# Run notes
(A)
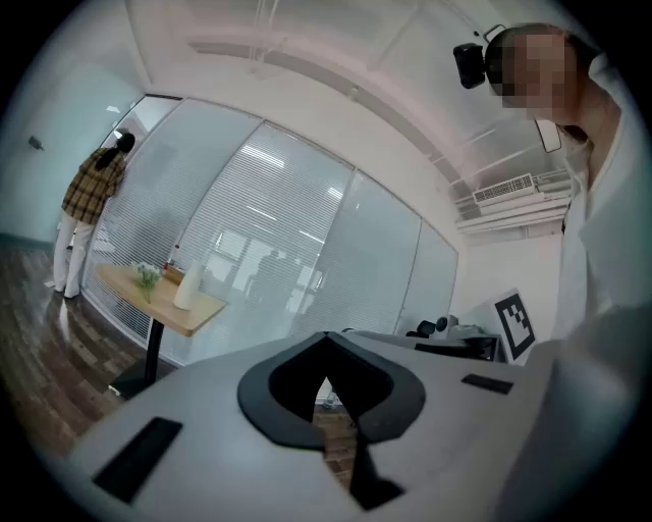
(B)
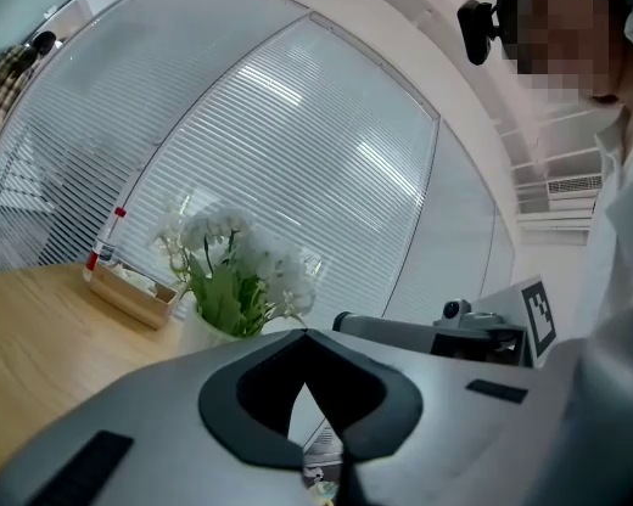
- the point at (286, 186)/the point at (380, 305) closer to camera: The point at (286, 186).
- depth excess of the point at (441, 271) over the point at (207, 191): 0.4 m.
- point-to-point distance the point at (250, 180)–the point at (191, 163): 0.2 m.
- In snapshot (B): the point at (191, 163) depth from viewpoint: 0.5 m.
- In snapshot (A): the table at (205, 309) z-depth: 0.7 m.
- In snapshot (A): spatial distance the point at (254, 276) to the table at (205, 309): 0.4 m.
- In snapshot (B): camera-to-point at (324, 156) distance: 0.6 m.
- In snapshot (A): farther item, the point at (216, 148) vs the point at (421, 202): The point at (421, 202).
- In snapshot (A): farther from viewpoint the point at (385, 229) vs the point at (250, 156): The point at (385, 229).
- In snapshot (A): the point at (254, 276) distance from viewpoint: 1.1 m.
